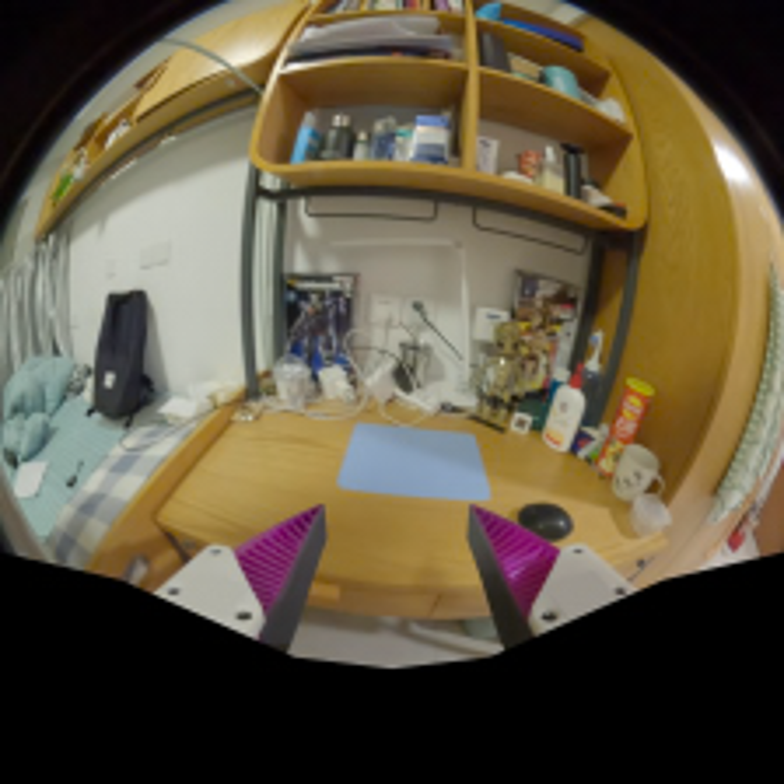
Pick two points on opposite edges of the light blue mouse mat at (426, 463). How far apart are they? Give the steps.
Physical size ≈ 27.5 cm
Endpoints: (343, 455), (486, 469)
Apparent size = √((486 − 343)² + (469 − 455)²) = 144 px
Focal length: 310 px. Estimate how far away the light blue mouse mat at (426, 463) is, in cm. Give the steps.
Distance from the camera = focal length × physical size / apparent size = 310 × 27.5 / 144 = 59.2 cm
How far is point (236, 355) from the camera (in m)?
0.92
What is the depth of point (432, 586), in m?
0.33
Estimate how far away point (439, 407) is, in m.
0.73
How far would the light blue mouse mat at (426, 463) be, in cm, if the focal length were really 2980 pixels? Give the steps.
Distance from the camera = focal length × physical size / apparent size = 2980 × 27.5 / 144 = 569.1 cm
